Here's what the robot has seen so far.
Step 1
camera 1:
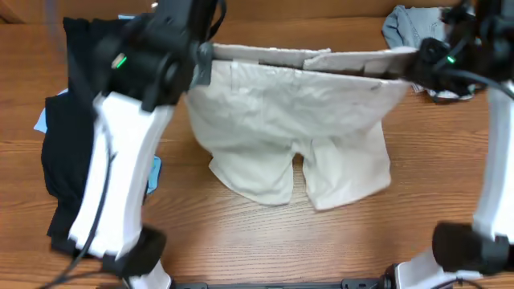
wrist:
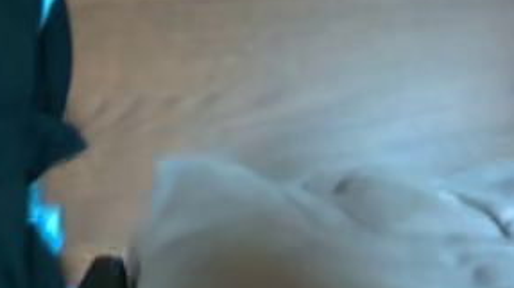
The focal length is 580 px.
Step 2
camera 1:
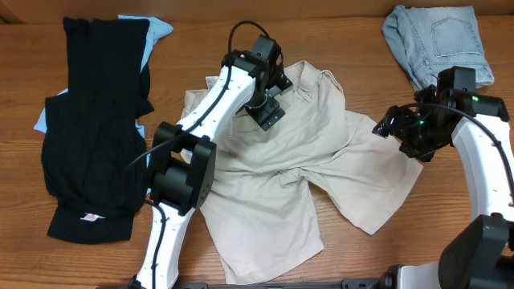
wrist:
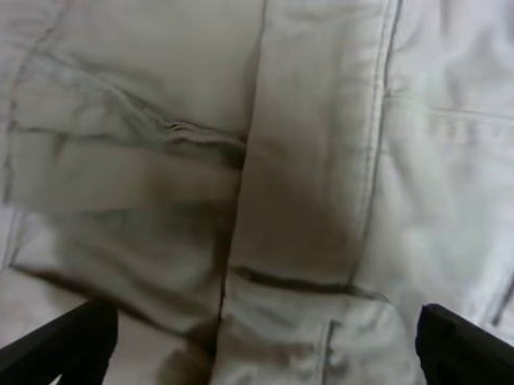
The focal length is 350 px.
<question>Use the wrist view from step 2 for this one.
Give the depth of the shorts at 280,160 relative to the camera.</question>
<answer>4.8 in</answer>
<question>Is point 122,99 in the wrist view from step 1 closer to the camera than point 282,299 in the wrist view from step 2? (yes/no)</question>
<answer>No</answer>
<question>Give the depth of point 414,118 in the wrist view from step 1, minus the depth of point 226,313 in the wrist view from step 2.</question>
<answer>13.3 in</answer>
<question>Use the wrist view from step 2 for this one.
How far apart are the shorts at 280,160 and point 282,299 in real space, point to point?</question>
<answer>2.0 in</answer>
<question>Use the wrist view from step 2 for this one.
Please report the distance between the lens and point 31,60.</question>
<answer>4.6 in</answer>
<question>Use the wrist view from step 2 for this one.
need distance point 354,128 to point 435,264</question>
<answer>2.4 in</answer>
